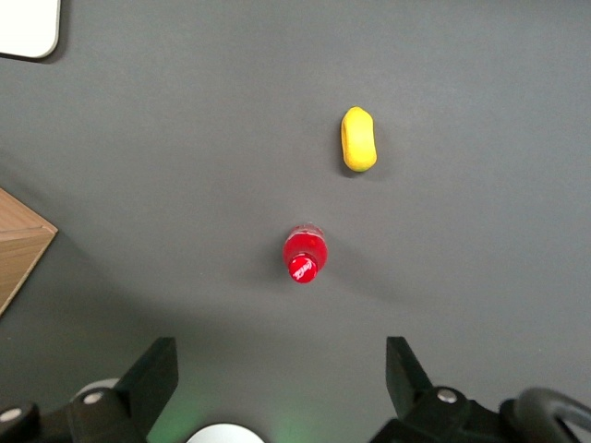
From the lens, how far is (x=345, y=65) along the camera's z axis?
0.50 metres

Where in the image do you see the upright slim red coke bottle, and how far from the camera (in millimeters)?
(305, 256), 347 millimeters

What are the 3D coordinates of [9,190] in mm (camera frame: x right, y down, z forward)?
(-432, -47, 525)

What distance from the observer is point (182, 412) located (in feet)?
1.84

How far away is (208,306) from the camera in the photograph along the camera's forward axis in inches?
21.25

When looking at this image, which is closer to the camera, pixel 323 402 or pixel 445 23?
pixel 445 23

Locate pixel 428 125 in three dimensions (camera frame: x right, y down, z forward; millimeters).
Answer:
(185, -138, 509)

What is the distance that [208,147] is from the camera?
51.5 cm

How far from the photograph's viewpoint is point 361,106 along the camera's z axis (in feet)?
1.66

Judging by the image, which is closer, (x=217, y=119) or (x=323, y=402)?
(x=217, y=119)

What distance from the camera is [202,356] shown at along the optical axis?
0.55 m

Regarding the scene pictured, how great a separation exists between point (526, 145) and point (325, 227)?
31.4 cm

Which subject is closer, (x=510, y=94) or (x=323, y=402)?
(x=510, y=94)

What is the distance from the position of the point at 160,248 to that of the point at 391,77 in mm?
420

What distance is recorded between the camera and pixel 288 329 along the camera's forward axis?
0.54 metres

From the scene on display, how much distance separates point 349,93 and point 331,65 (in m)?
0.05

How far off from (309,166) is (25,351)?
0.53 meters

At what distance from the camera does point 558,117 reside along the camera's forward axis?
1.659 feet
